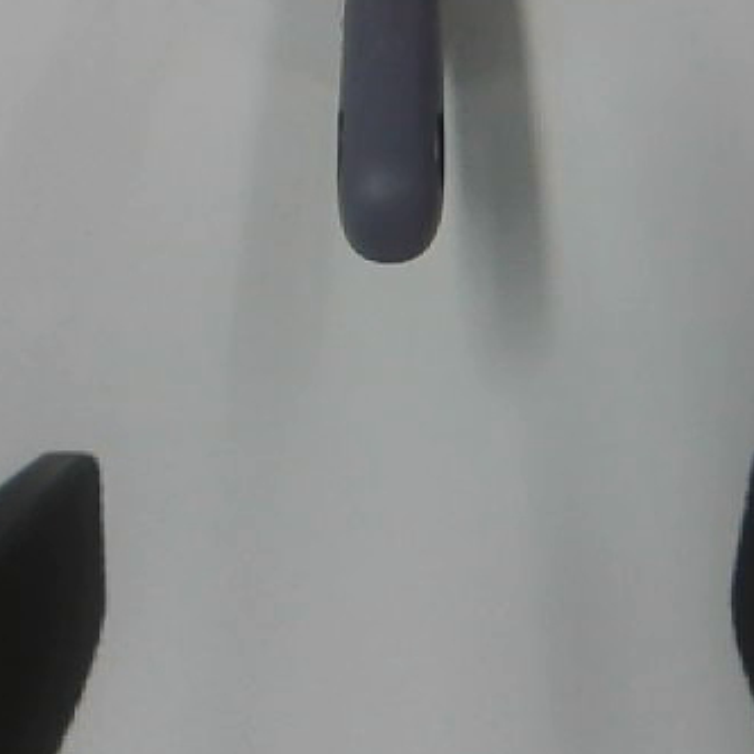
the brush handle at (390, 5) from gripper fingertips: 20.0 centimeters
